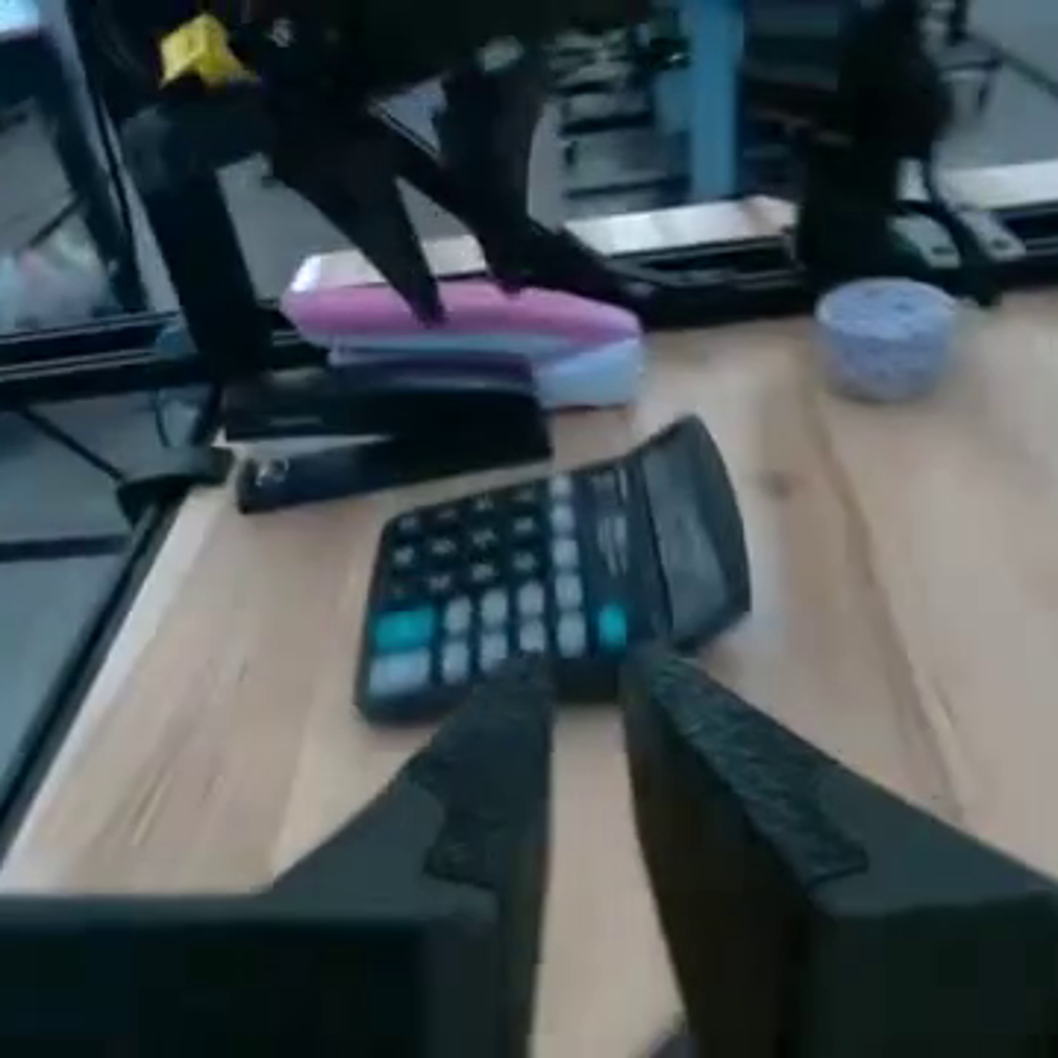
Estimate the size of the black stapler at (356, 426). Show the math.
Actual span ≈ 14.4 cm
Endpoints: (254, 446), (537, 392)
Span in pixels = √((537 − 254)² + (446 − 392)²) = 288 px
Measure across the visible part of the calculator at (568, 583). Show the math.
Actual span ≈ 14.3 cm
Endpoints: (362, 653), (738, 527)
Span in pixels = √((738 − 362)² + (653 − 527)²) = 397 px
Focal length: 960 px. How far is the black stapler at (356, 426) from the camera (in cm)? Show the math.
Distance from the camera = focal length × actual span ÷ span in pixels = 960 × 14.4 ÷ 288 = 48.0 cm
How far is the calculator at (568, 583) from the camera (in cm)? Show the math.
Distance from the camera = focal length × actual span ÷ span in pixels = 960 × 14.3 ÷ 397 = 34.6 cm
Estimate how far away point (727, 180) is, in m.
2.21
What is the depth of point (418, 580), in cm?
37.7
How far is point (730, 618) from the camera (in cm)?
31.3
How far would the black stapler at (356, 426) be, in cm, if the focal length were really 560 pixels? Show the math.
Distance from the camera = focal length × actual span ÷ span in pixels = 560 × 14.4 ÷ 288 = 28.0 cm
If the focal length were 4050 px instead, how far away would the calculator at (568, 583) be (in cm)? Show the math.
Distance from the camera = focal length × actual span ÷ span in pixels = 4050 × 14.3 ÷ 397 = 145.9 cm
